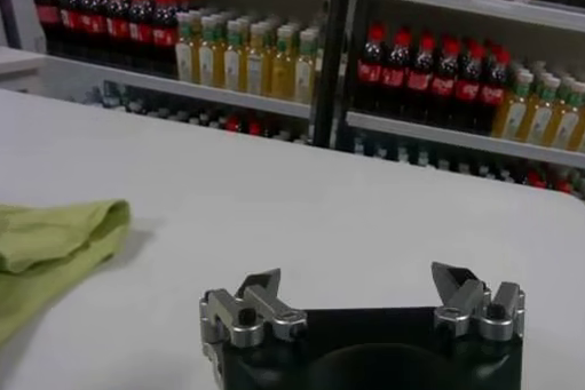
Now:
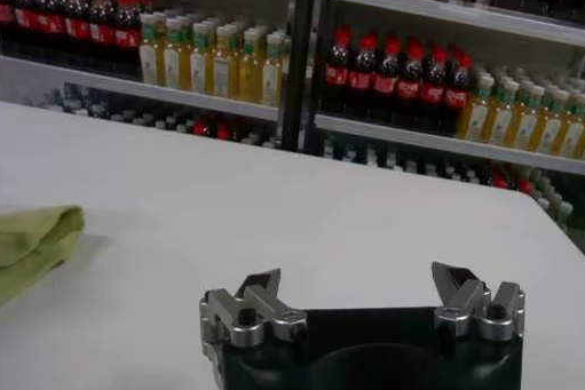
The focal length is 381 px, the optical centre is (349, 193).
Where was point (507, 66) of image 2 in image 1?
[545, 62]
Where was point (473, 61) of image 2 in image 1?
[511, 57]
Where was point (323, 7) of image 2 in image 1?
[357, 3]
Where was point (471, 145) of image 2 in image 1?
[507, 144]
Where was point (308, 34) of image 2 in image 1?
[342, 31]
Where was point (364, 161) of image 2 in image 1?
[395, 159]
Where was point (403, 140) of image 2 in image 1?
[436, 138]
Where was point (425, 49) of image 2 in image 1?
[460, 45]
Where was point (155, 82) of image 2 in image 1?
[190, 80]
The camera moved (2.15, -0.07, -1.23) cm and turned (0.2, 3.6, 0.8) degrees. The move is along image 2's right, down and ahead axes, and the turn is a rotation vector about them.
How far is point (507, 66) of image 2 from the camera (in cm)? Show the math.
Match in image 1: (545, 62)
Lens distortion: small
With the camera's turn undone = (545, 62) rotated by (-0.2, -3.6, -0.8) degrees = (514, 65)
Parallax in x = 514 - 507 = 7 px, too small to triangulate
Estimated depth ~ 133.9 cm
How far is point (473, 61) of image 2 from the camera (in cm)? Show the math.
Match in image 1: (511, 57)
Lens distortion: small
With the camera's turn undone = (511, 57) rotated by (-0.2, -3.6, -0.8) degrees = (481, 60)
Parallax in x = 481 - 473 = 8 px, too small to triangulate
Estimated depth ~ 133.7 cm
